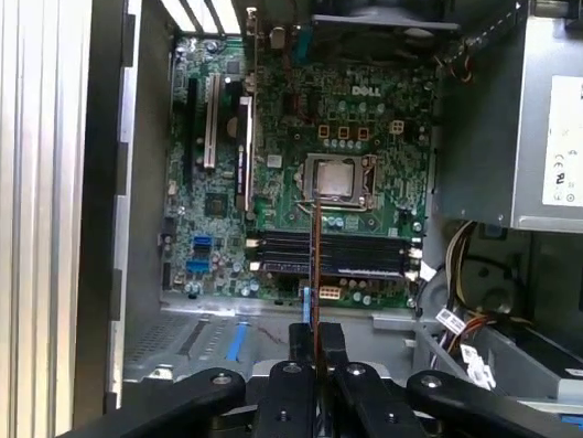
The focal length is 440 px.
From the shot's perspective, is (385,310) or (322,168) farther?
(385,310)

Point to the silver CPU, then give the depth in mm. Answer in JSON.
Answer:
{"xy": [336, 177], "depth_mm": 404}

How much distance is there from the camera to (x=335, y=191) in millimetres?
405

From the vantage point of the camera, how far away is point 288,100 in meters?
0.403

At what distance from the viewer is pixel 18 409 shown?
435mm

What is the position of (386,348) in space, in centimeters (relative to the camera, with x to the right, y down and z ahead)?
(9.4, 12.8, 43.8)

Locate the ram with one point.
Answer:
(315, 267)

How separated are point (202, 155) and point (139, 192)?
3.24 inches

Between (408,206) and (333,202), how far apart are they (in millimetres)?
71

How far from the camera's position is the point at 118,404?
0.880 ft

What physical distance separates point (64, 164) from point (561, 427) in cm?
44.1

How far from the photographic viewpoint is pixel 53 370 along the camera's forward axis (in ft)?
1.425

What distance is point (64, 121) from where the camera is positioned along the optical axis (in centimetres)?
41.6

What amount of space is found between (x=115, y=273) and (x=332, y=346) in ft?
0.553

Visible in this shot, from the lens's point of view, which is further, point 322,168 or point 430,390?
point 322,168

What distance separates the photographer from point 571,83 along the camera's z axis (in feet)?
0.866

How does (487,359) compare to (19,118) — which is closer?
(487,359)

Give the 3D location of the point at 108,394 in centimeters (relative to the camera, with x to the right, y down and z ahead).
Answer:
(-11.3, 10.8, 26.7)

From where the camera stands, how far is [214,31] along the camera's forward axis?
39.2 cm
